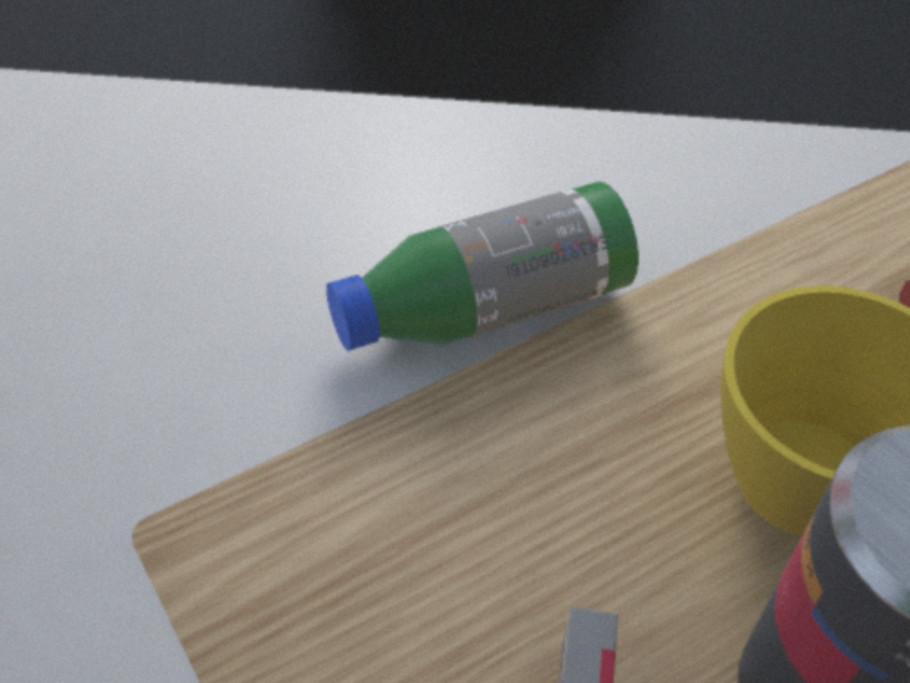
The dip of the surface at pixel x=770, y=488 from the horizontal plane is 75 deg.
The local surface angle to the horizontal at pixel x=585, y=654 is 0 deg.
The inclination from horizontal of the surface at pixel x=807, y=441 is 0 deg.
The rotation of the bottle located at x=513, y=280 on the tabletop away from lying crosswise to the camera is 24 deg.
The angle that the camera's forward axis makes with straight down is 40 deg.
